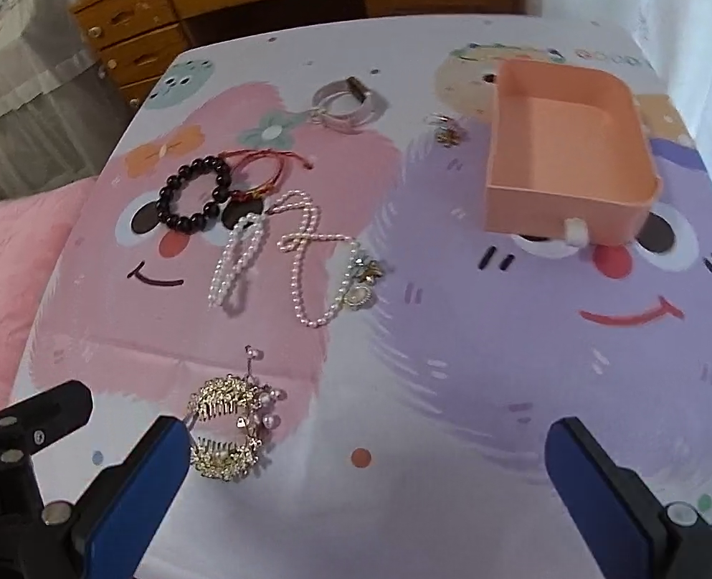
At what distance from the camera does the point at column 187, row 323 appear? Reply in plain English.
The point at column 187, row 323 sits about 13.0 in away.
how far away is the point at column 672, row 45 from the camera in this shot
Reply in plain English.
The point at column 672, row 45 sits about 12.8 in away.
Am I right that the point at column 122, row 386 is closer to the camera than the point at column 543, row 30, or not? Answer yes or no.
yes
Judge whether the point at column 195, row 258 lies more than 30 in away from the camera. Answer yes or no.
no
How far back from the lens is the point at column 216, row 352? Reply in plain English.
12.3 in from the camera.
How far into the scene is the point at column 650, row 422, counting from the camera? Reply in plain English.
It's about 8.9 in away.
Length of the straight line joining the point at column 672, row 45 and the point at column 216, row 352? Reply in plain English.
Around 21.3 in, point to point.
